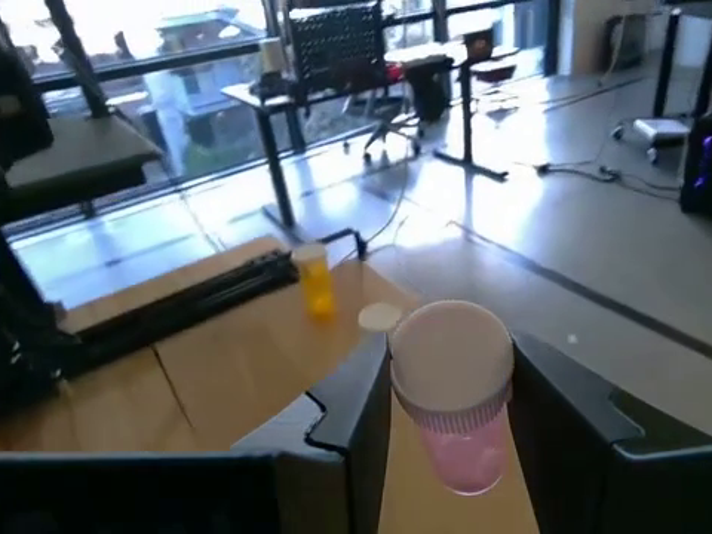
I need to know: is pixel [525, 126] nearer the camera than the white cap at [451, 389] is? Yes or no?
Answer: No
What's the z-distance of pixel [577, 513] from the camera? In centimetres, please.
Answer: 6.5 cm
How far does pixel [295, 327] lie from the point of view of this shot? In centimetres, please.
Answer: 40.1 cm
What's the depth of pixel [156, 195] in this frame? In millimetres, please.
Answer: 3647 mm
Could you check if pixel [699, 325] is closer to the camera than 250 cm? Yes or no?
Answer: Yes
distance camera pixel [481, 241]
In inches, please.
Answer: 93.8 in
